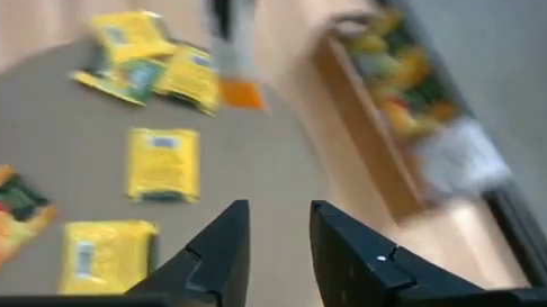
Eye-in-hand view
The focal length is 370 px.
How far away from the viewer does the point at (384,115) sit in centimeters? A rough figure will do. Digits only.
42
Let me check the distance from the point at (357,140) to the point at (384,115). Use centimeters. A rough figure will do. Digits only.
4
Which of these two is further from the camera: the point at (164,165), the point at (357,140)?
point at (357,140)
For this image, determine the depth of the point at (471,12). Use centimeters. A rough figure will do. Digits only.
208
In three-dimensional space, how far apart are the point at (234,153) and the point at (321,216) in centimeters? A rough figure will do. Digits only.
29
